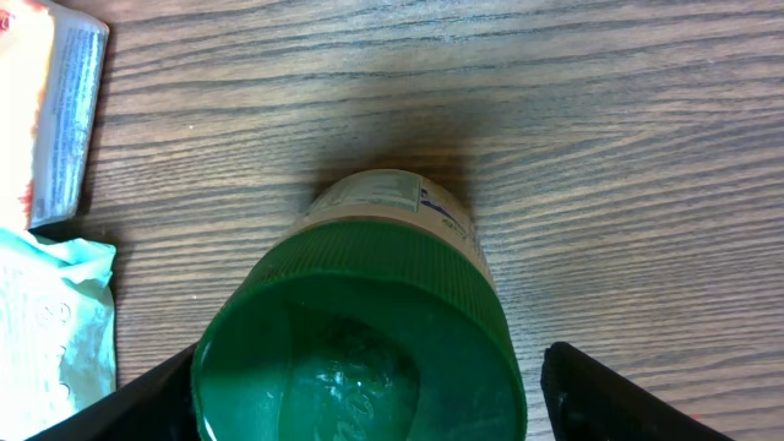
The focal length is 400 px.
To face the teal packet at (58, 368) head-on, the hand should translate 13.2 cm to the left and 4.9 cm down.
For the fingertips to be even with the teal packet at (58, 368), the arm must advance 4.5 cm.
